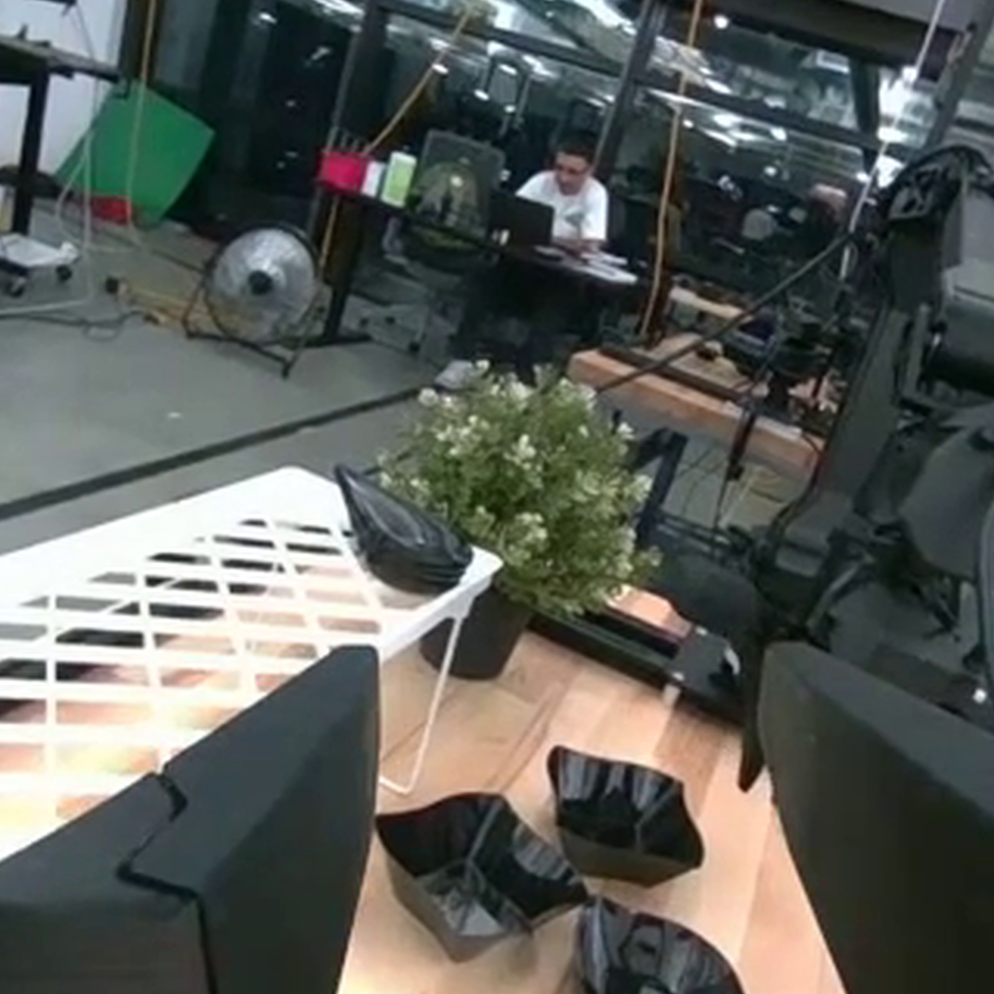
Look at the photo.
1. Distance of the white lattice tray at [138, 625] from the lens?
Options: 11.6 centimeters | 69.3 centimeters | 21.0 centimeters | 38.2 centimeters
38.2 centimeters
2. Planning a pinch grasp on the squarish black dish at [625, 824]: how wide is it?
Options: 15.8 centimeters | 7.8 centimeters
7.8 centimeters
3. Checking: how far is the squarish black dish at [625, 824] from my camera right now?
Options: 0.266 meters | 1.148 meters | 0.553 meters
0.553 meters
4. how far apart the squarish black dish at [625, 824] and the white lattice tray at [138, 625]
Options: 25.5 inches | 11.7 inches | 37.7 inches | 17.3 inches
11.7 inches
